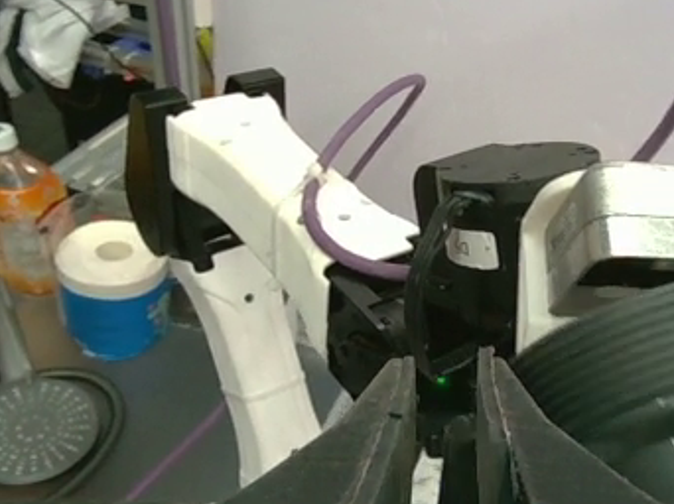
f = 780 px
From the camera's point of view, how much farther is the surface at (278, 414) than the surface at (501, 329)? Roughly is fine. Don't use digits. Thirty-one centimetres
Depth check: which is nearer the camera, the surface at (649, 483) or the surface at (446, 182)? The surface at (649, 483)
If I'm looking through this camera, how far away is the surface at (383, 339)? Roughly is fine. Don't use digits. Thirty-one centimetres
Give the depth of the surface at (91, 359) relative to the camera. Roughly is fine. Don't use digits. Eighty-eight centimetres
